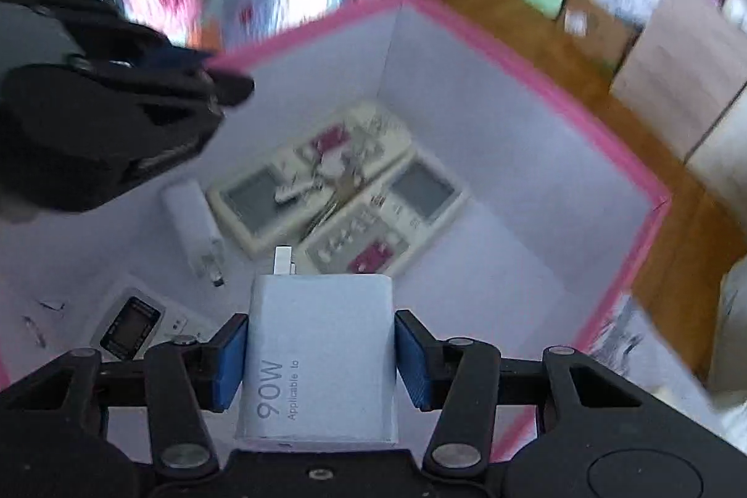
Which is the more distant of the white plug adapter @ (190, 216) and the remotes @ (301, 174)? That would be the remotes.
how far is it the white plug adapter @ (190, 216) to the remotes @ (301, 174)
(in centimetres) Just about 7.9cm.
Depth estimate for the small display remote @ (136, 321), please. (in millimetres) Around 232mm.
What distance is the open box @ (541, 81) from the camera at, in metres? Approximately 0.222m.
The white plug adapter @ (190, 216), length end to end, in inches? It's about 2.4in long.
